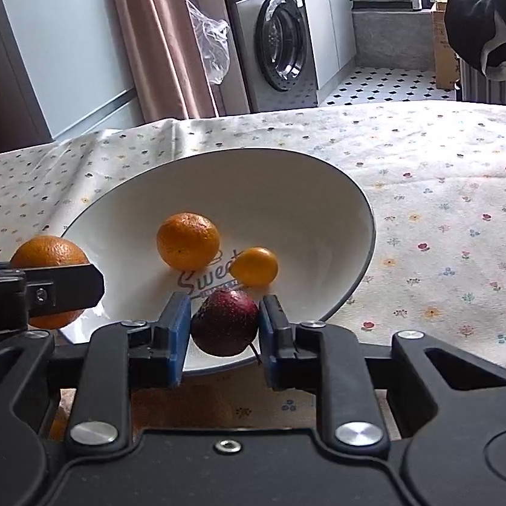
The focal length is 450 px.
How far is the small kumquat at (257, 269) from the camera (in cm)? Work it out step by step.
Actual size ≈ 2.5 cm
Opposite edges: (240, 252), (270, 282)
Size in the image = √((270 − 240)² + (282 − 252)²) = 42 px
Depth = focal length × actual size / size in the image = 450 × 2.5 / 42 = 26.8 cm
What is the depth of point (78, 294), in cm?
16.4
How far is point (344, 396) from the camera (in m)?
0.07
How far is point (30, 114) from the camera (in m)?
1.02
